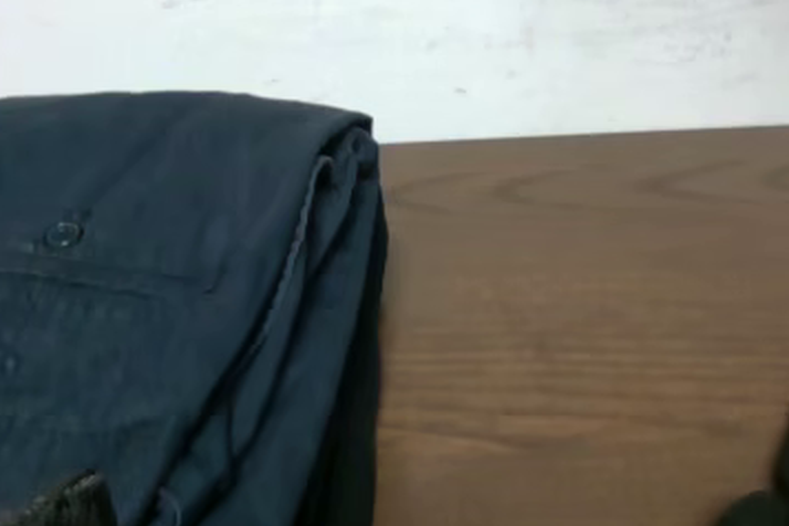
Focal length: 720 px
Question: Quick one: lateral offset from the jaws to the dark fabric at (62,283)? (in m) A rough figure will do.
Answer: left 0.15

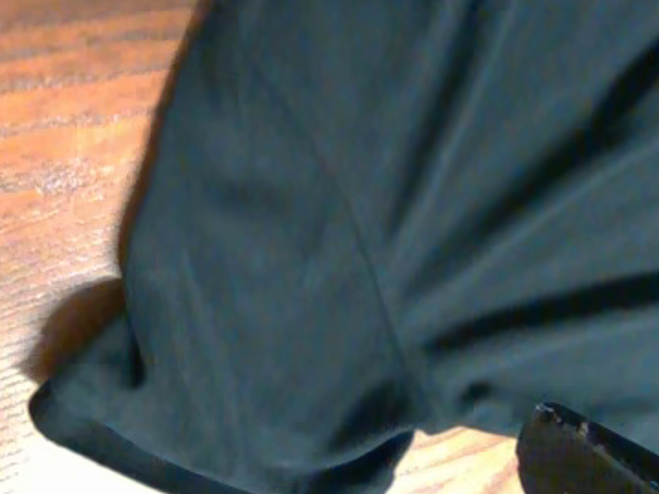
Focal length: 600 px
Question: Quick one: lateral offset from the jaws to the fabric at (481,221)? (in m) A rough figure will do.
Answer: right 0.11

